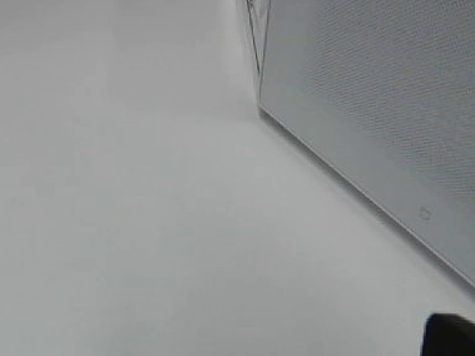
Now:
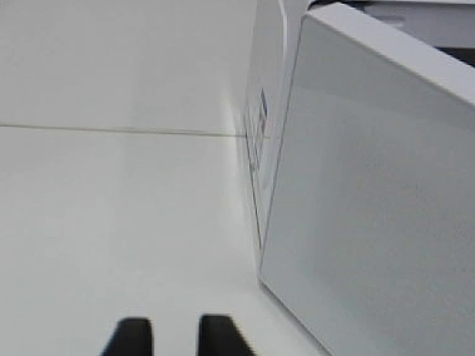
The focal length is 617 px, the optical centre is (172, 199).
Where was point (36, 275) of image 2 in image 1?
[37, 119]
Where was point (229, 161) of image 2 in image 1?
[226, 2]
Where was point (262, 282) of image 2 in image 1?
[262, 110]
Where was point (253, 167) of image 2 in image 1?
[251, 3]
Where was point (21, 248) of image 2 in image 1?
[20, 96]
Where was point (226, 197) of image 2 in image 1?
[224, 37]
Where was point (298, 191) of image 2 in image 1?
[295, 0]
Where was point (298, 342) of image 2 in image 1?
[300, 164]
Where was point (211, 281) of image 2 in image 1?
[211, 115]
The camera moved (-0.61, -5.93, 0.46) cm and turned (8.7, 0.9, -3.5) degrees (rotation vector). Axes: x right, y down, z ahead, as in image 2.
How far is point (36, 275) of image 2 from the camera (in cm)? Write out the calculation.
In image 1: (37, 119)
Lens distortion: small
With the camera's turn undone = (37, 119) rotated by (-8.7, -0.9, 3.5) degrees = (30, 205)
Parallax in y = 205 - 275 = -70 px
Pixels from centre = 205 - 199 = 6 px
Depth = (focal length × move down - pixels from centre × move ahead) / parallax = (617 × (-5.93) - 6 × 0.46) / (-70) = (-3658.81 - 2.76) / (-70) = -3661.57 / (-70) = 52.3 cm
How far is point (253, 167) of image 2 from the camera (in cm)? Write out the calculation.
In image 1: (251, 3)
Lens distortion: small
With the camera's turn undone = (251, 3) rotated by (-8.7, -0.9, 3.5) degrees = (247, 107)
Parallax in y = 107 - 167 = -60 px
Pixels from centre = 107 - 199 = -92 px
Depth = (focal length × move down - pixels from centre × move ahead) / parallax = (617 × (-5.93) - (-92) × 0.46) / (-60) = (-3658.81 - (-42.32)) / (-60) = -3616.49 / (-60) = 60.3 cm
